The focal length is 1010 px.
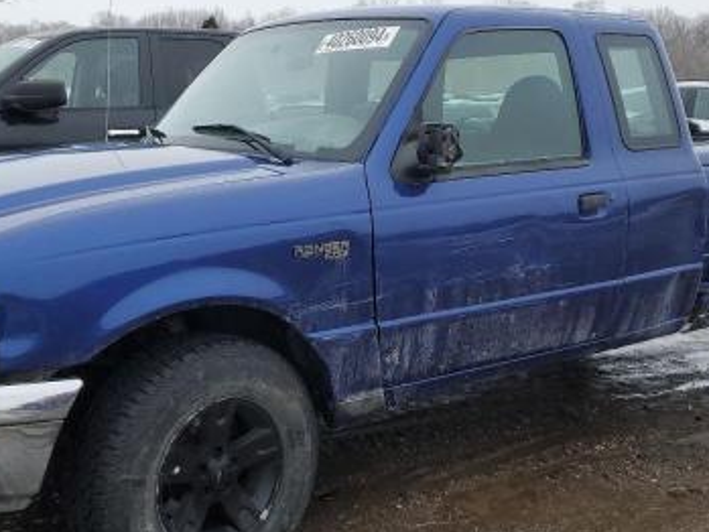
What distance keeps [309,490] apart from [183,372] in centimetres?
69

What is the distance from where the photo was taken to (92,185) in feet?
10.7

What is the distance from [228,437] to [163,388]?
0.35 meters

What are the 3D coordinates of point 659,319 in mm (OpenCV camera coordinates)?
(1367, 243, 4548)

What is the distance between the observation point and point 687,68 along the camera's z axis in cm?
6946

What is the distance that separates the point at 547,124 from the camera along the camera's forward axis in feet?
13.6

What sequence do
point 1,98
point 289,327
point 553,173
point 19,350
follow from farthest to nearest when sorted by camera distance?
point 1,98, point 553,173, point 289,327, point 19,350

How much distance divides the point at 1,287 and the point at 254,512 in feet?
3.75

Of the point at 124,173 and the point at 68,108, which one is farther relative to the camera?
the point at 68,108

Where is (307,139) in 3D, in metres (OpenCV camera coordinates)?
(-0.17, -0.47, 3.76)

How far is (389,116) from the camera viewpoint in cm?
363

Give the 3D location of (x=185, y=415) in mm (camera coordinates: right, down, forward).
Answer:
(-512, 453, 3033)

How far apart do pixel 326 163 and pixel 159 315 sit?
905 mm

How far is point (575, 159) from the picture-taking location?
164 inches

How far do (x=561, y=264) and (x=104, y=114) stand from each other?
13.6ft

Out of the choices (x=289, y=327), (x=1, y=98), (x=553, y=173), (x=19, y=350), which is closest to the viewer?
(x=19, y=350)

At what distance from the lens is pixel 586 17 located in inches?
176

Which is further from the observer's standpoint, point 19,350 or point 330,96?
point 330,96

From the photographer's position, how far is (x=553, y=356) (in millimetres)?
4156

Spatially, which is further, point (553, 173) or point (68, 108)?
point (68, 108)

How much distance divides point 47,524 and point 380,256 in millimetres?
1635

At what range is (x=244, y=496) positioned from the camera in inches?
130

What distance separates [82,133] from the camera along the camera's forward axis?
275 inches
